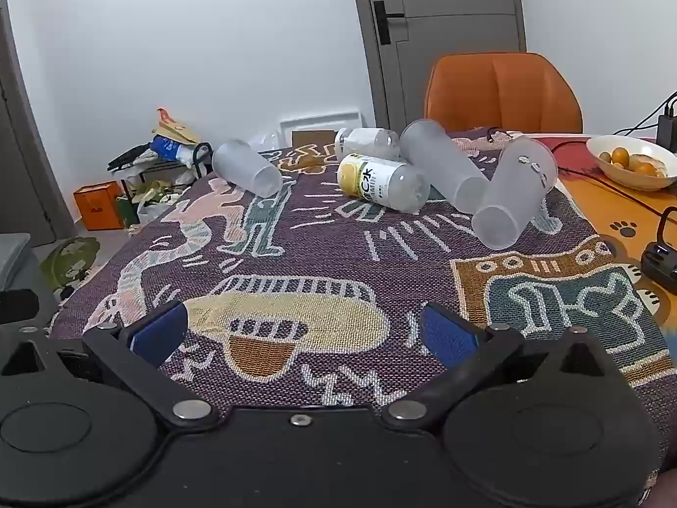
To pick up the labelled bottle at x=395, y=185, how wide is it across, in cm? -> approximately 5.9 cm
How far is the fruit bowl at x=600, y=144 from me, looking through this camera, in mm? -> approximately 483 mm
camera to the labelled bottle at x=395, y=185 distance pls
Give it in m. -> approximately 0.445 m
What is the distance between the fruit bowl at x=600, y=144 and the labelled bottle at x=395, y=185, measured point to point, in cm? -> approximately 43.0 cm
